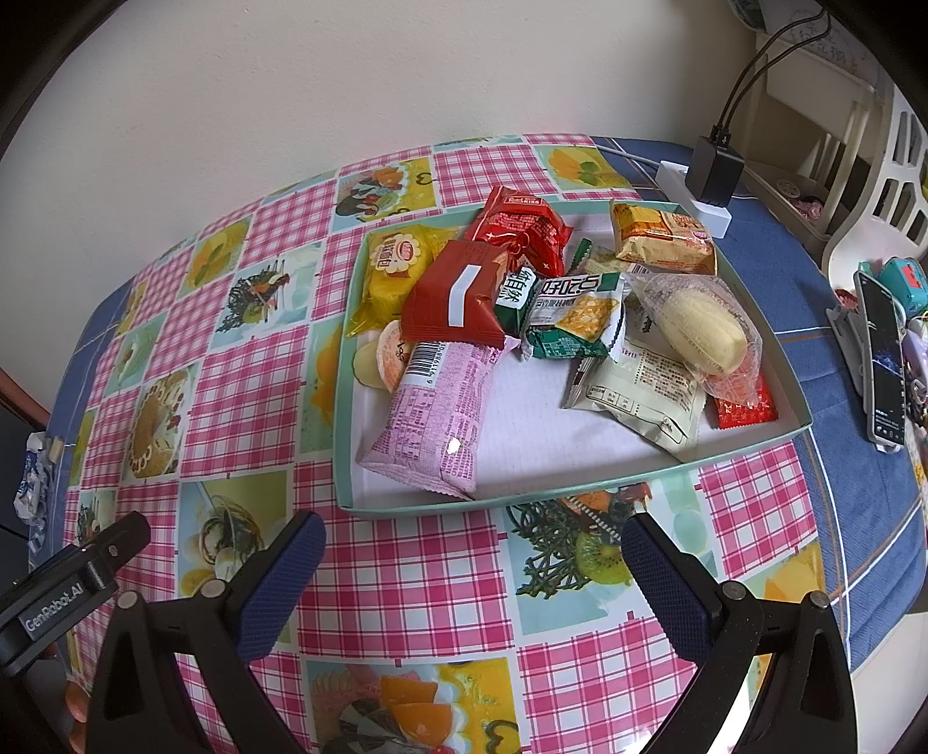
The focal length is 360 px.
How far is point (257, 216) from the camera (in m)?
0.37
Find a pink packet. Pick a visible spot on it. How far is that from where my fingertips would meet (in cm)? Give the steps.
Where the fingertips would meet: pixel (472, 505), depth ≈ 12.9 cm
Pink packet: pixel (427, 446), depth ≈ 17.3 cm
Forward = object depth - fingertip depth = 17.3 - 12.9 = 4.4 cm
Right of the fingertips ≈ -2.2 cm
Down from the fingertips ≈ -1.8 cm
Distance = √(forward² + right² + down²) = √(4.4² + (-2.2)² + (-1.8)²) = 5.2 cm
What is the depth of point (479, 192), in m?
0.33
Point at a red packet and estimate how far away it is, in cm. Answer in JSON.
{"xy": [517, 221], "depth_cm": 22.9}
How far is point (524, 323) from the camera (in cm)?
21.6
